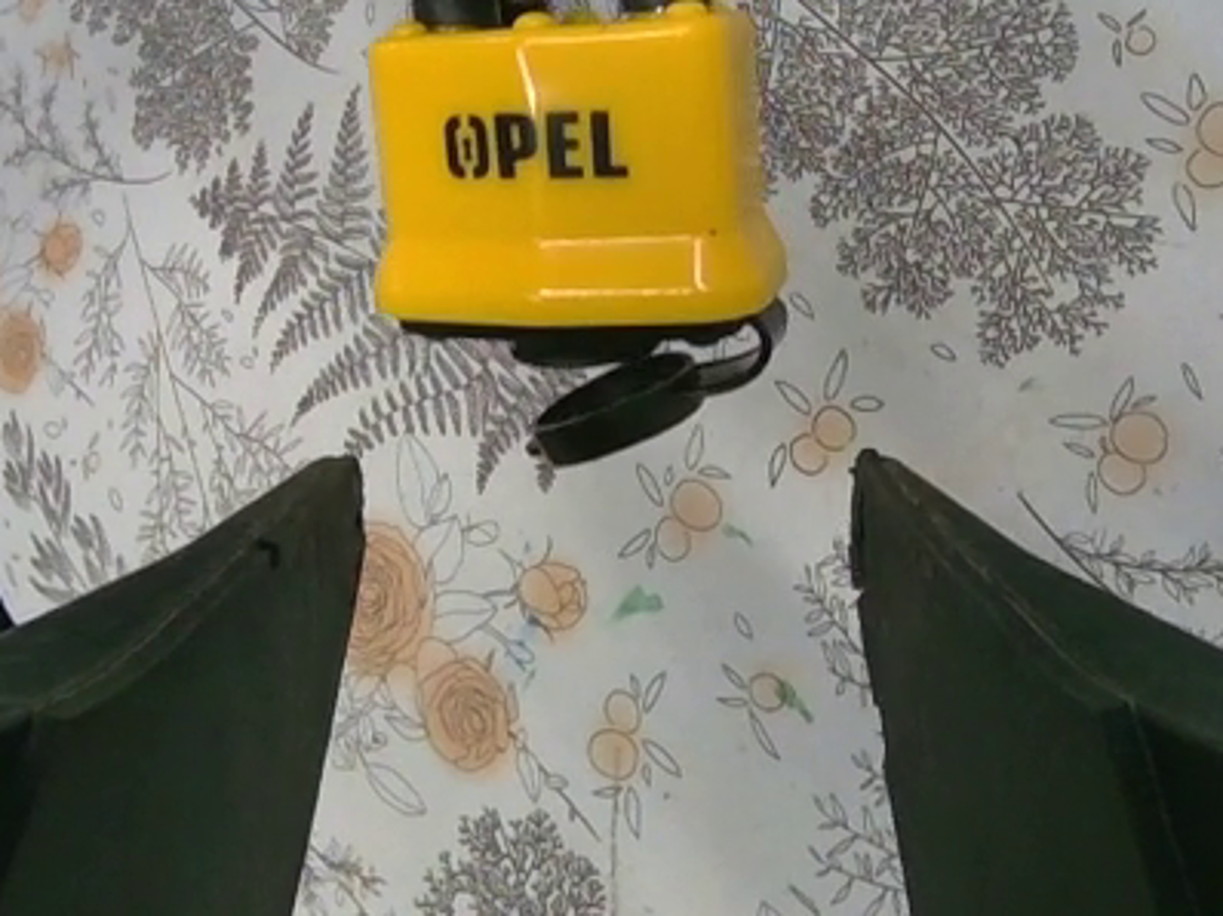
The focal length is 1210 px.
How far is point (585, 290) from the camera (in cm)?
13.5
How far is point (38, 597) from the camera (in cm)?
38.6
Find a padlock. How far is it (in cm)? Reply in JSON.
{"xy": [570, 161], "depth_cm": 13.4}
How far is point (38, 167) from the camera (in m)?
0.410
